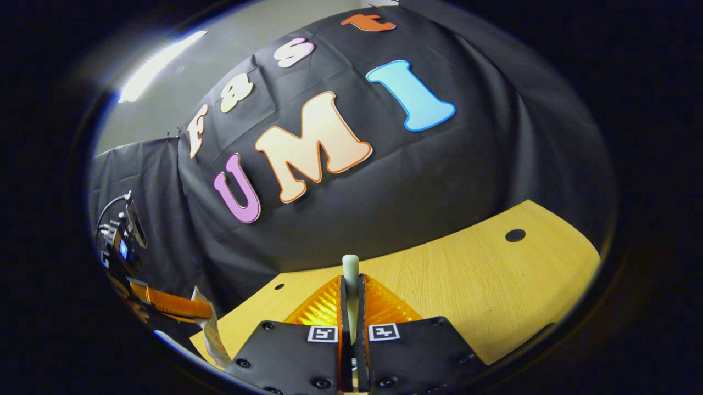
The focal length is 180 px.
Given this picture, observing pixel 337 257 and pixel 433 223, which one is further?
pixel 337 257

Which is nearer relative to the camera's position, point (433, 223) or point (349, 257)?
point (349, 257)

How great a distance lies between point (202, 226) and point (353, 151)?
2.726ft

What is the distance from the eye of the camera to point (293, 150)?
0.55m

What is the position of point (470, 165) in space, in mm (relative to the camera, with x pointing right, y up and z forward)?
(342, 119, 408)

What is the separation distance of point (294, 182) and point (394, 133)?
0.37 meters

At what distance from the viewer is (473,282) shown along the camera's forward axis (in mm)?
232

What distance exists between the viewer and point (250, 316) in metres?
0.40

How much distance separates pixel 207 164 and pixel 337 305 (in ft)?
3.14

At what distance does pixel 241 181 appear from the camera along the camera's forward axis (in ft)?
2.08

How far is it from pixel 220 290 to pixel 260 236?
0.53 meters

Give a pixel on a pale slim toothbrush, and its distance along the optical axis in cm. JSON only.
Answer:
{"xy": [351, 267], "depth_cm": 13.2}

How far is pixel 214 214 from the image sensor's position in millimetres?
670

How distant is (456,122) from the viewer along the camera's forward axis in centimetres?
38.7

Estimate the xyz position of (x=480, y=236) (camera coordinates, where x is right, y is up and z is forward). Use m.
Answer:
(0.320, -0.094, 0.341)

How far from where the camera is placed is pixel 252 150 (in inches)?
23.49

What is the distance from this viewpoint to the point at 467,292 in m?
0.22

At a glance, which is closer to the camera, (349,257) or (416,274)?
(349,257)
